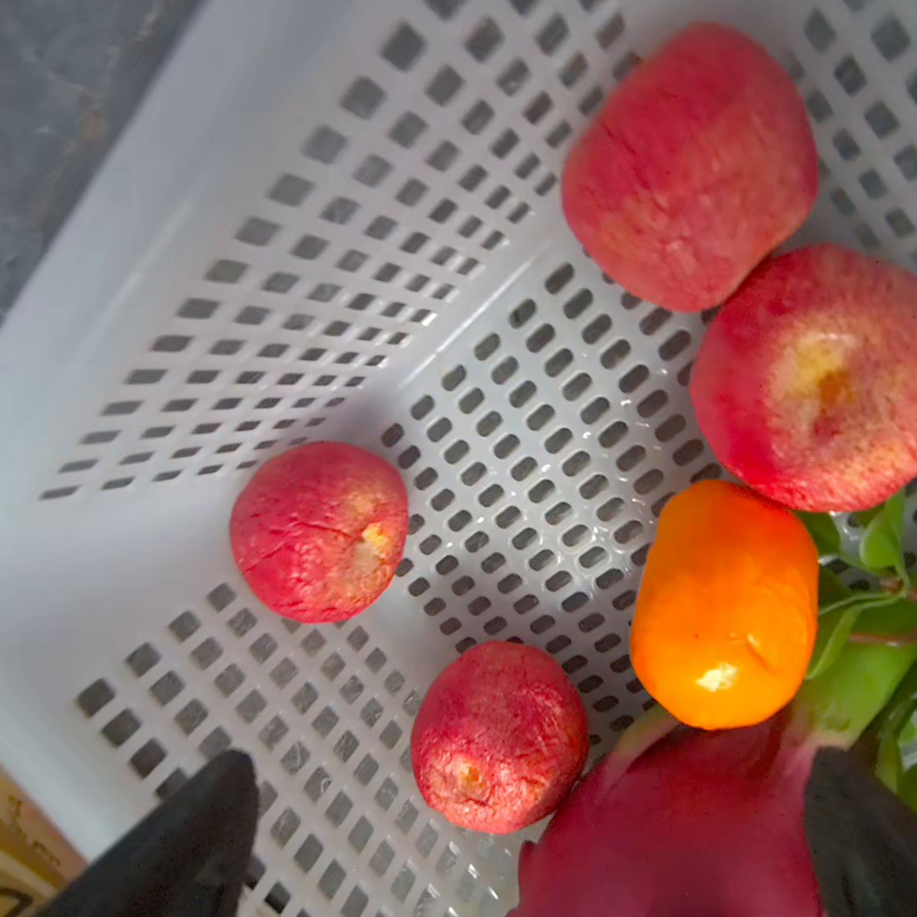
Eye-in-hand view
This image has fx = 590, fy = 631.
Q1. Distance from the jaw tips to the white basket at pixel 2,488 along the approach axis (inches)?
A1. ~2.0 inches

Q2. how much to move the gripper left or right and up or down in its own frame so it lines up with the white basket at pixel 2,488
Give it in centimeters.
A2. left: 11.5 centimeters, up: 2.2 centimeters

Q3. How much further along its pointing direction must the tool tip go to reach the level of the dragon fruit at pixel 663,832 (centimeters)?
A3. ~3.5 centimeters

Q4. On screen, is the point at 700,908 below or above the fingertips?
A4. below

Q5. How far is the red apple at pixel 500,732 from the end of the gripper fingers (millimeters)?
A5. ~89 millimeters

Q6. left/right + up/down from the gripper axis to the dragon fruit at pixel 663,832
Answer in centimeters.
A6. right: 3.7 centimeters, down: 6.9 centimeters

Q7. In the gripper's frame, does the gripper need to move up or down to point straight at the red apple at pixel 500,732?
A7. down

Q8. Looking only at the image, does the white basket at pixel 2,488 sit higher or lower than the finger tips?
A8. higher

